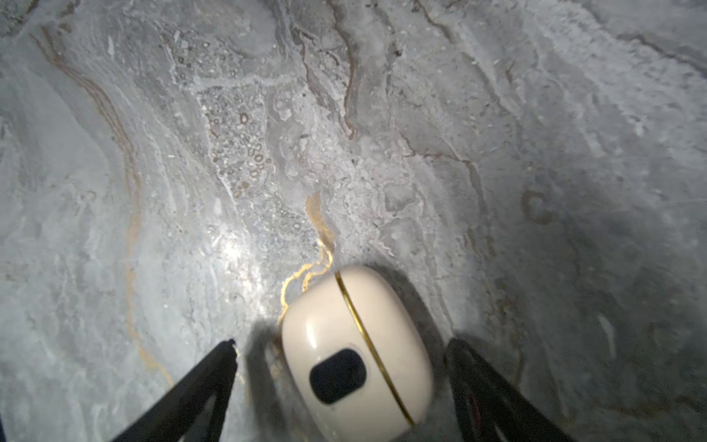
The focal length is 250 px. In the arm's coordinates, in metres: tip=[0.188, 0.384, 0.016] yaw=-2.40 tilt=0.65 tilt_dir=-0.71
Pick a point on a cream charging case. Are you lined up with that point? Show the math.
Cream charging case: at (355, 352)
Going straight down, the gripper lands at: (338, 355)
Offset right in the image ≈ 0.007 m
Offset up in the image ≈ 0.006 m
Image right, in the arm's axes = (cos(yaw), sin(yaw)) = (cos(-2.40), sin(-2.40)) = (-0.737, -0.675)
Image up, in the arm's axes = (-sin(yaw), cos(yaw)) = (0.675, -0.737)
Move = offset right × image right + offset up × image up = 0.007 × (-0.737, -0.675) + 0.006 × (0.675, -0.737) = (-0.001, -0.009) m
New position = tip + move = (0.188, 0.384) + (-0.001, -0.009) = (0.187, 0.375) m
Distance to move = √((-0.001)² + (-0.009)²) = 0.009 m
Lined up (within 0.02 m)? 0.009 < 0.02, so yes
